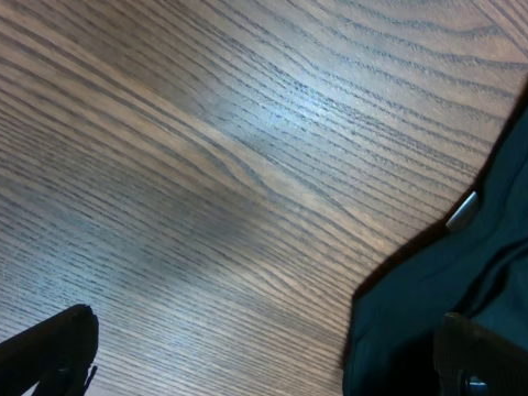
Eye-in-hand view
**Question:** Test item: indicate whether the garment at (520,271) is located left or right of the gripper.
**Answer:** Right.

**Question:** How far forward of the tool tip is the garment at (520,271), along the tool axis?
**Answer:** 11.8 centimeters.

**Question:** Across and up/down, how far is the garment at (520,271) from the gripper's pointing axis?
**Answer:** 16.6 centimeters to the right / 7.3 centimeters down.

